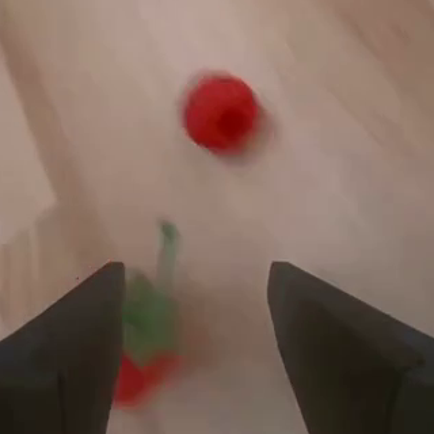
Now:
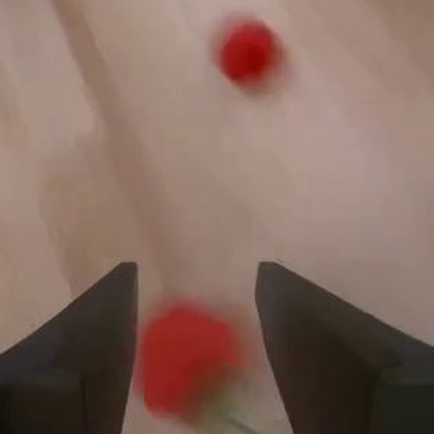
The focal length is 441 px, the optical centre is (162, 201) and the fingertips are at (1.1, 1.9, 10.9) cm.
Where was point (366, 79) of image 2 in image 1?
[366, 143]
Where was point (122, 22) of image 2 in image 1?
[82, 84]
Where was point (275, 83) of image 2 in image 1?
[255, 147]
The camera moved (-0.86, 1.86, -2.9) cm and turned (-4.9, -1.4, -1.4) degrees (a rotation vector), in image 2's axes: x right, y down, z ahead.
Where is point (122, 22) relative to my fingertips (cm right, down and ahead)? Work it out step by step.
Match in image 1: (82, 84)
Lens distortion: small
Without the rotation = (82, 84) rotated by (4.9, 1.4, 1.4) degrees = (94, 41)
Parallax in x = 94 − 122 = -28 px
Pixels from centre = 94 − 162 = -68 px
Depth = (focal length × move right − pixels from centre × move ahead) ÷ parallax = (441 × (-0.86) − (-68) × (-2.9)) ÷ (-28) = (-379.26 − 197.2) ÷ (-28) = -576.46 ÷ (-28) = 20.6 cm
Right of the camera = (x − centre x) × depth ÷ focal length = (122 − 162) × 20.6 ÷ 441 = -1.9 cm
Down from the camera = (y − centre y) × depth ÷ focal length = (22 − 201) × 20.6 ÷ 441 = -8.4 cm
From the fingertips = (right, down, depth) − fingertips = (-1.9, -8.4, 20.6) − (1.1, 1.9, 10.9) = (-3.0, -10.3, 9.7) cm
Between the fingers? no
